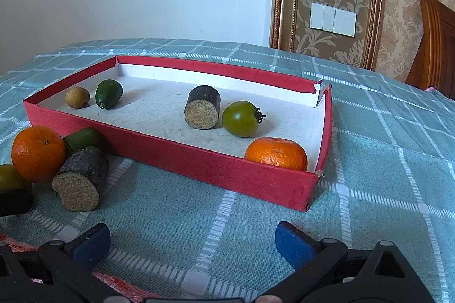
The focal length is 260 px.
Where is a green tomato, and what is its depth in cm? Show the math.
Location: (241, 118)
Opposite edges: (225, 108), (257, 129)
Size in the image = sqrt((257 - 225)^2 + (129 - 108)^2) = 38 px
Actual size: about 3.5 cm
Depth = focal length * actual size / size in the image = 260 * 3.5 / 38 = 23.9 cm
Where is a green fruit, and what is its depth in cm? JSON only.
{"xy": [84, 139], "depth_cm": 19.2}
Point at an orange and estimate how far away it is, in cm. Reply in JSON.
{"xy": [276, 154], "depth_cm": 16.7}
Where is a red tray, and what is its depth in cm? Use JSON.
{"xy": [196, 164], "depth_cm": 18.2}
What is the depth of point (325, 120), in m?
0.221
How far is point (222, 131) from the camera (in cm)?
25.2
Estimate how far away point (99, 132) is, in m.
0.206
